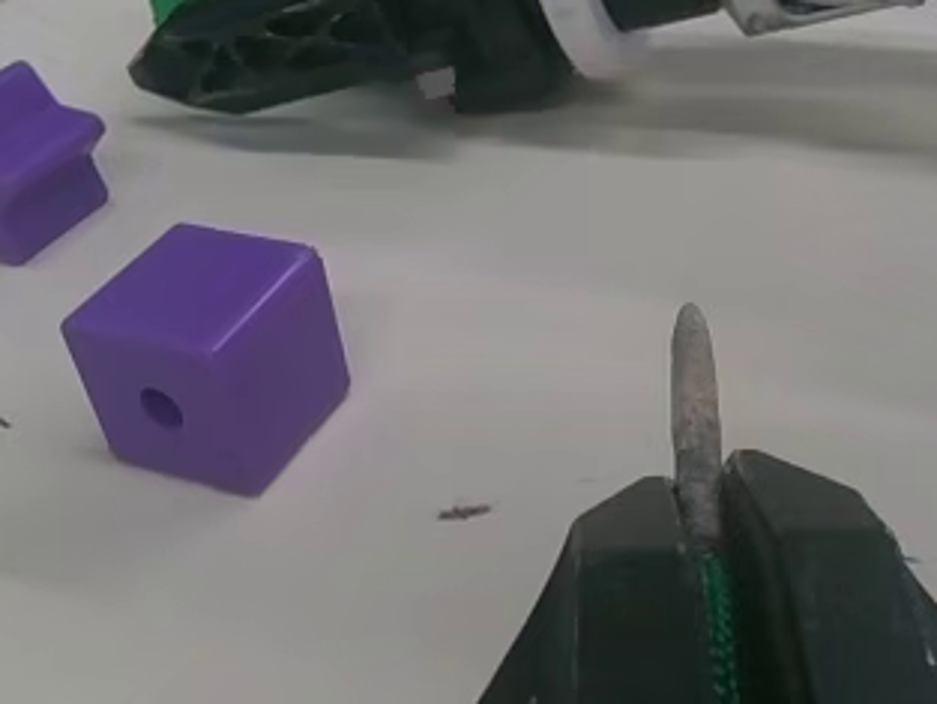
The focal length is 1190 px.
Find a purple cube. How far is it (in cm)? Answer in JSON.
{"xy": [208, 352], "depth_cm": 17.1}
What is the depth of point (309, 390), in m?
0.191
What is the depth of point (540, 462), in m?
0.185
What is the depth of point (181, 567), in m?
0.172
